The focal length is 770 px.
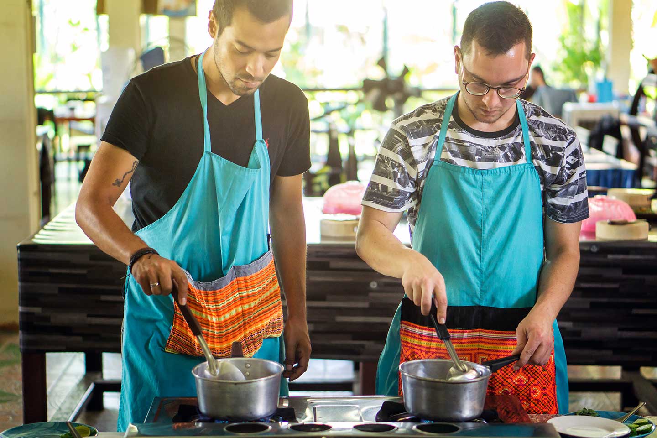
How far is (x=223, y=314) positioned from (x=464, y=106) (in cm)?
68

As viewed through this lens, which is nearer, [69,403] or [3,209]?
[69,403]

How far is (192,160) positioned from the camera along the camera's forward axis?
5.25 feet

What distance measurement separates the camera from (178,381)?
1619mm

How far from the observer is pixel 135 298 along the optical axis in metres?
1.65

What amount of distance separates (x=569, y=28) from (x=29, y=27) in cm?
836

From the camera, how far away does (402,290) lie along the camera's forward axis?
276cm

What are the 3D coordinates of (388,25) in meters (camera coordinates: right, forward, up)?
(0.84, 10.74, 2.70)

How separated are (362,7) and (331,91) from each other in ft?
4.38

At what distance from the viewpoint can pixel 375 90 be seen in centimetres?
511

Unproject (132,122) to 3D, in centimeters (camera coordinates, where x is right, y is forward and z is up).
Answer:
(-39, 155, 19)

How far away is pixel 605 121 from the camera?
6.52m

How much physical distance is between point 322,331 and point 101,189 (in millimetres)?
1425

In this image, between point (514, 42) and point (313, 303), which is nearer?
point (514, 42)

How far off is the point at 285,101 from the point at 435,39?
9332 mm

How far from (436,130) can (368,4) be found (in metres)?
9.43

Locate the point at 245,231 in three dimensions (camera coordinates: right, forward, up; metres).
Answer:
(-0.18, 1.64, -0.03)

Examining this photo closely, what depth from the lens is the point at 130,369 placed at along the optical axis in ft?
5.37

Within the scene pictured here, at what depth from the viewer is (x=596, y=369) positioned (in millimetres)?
3930

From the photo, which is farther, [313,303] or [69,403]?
[69,403]

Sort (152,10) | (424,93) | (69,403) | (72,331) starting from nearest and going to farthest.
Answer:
(72,331) < (69,403) < (152,10) < (424,93)

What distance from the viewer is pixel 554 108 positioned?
8.12 m

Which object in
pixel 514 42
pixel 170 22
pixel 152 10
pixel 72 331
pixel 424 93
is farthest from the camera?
pixel 424 93
